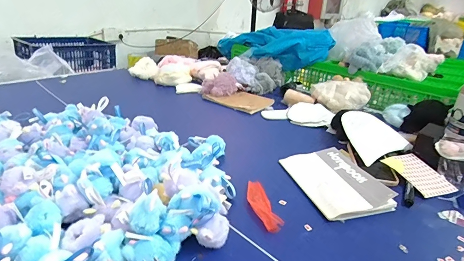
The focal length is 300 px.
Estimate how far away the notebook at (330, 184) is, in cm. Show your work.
Edges: (278, 160), (395, 209)
Actual span ≈ 25.6 cm
Apparent span = sqrt((395 - 278)^2 + (209 - 160)^2) = 127 px
Distance = focal length * actual span / apparent span = 300 * 25.6 / 127 = 60.5 cm
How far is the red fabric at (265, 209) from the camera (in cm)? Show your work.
Edges: (248, 181), (278, 231)
Actual span ≈ 10.5 cm
Apparent span = sqrt((278 - 248)^2 + (231 - 181)^2) = 58 px
Distance = focal length * actual span / apparent span = 300 * 10.5 / 58 = 54.3 cm
